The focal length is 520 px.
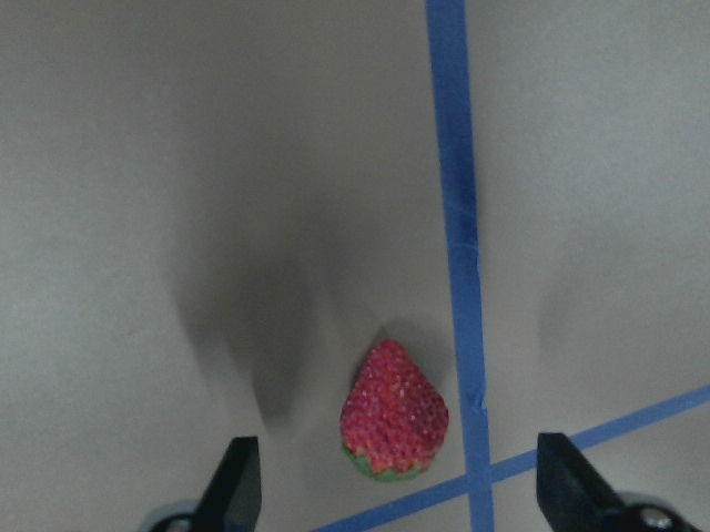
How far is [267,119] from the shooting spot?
0.416 ft

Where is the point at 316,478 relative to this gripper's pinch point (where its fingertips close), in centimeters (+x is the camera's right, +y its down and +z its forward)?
(-2.6, 1.6, 2.0)

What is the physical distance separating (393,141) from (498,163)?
0.03 m

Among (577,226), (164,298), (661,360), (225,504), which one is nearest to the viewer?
(225,504)

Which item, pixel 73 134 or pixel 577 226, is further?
pixel 577 226

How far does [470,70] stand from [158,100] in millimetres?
79

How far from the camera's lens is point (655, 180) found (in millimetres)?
166

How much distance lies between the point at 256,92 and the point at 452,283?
0.08 metres

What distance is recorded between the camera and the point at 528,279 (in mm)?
169

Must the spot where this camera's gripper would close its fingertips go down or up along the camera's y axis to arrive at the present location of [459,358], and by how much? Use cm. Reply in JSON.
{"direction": "up", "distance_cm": 2.7}

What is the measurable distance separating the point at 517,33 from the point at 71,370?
5.88 inches

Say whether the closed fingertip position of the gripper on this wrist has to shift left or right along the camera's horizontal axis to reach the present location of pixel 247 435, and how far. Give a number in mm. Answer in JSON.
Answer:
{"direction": "left", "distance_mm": 47}

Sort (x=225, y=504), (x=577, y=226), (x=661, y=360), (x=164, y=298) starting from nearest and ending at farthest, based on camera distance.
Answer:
(x=225, y=504) < (x=164, y=298) < (x=577, y=226) < (x=661, y=360)

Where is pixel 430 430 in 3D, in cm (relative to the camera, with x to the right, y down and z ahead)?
(2.2, 4.9, 15.5)

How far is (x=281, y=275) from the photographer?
0.14 meters

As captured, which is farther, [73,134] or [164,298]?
[164,298]

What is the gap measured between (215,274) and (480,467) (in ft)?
0.42

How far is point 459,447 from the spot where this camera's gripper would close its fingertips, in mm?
42

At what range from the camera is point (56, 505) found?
0.513 ft

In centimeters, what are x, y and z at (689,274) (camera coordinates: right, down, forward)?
(12.2, 0.2, 18.8)

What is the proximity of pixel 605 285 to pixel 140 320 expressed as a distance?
0.494 ft

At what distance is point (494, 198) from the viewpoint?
0.15 metres

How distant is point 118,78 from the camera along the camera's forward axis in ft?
0.38

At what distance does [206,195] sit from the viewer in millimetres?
130

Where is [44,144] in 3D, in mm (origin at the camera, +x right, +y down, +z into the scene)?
(-70, -28, 116)

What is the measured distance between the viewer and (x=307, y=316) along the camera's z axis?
15.3cm

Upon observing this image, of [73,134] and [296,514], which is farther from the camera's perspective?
[296,514]
